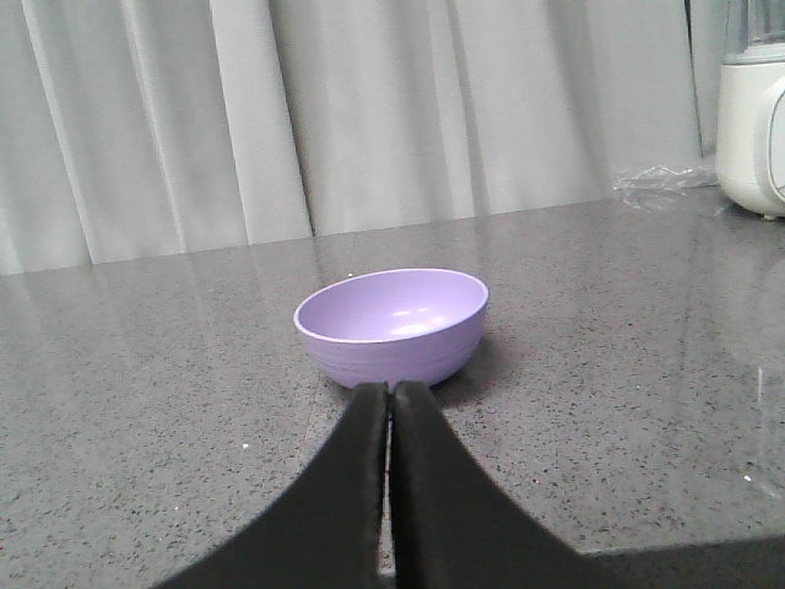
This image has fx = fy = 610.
depth to the lavender bowl ... 47 cm
